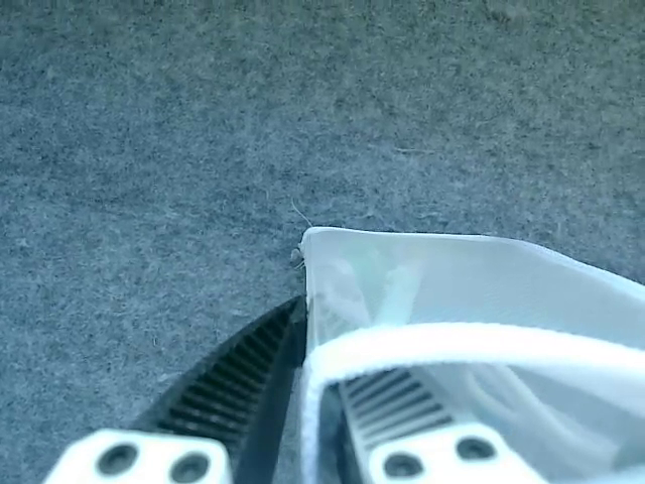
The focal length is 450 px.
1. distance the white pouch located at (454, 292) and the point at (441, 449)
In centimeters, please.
approx 15.7 cm
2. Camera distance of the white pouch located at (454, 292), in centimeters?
Close to 22.3 cm.
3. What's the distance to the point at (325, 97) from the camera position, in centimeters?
24.1 cm from the camera.
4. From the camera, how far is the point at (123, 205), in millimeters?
About 237 mm from the camera.
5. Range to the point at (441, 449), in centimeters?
About 7.3 cm from the camera.
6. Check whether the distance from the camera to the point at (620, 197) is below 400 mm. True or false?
true
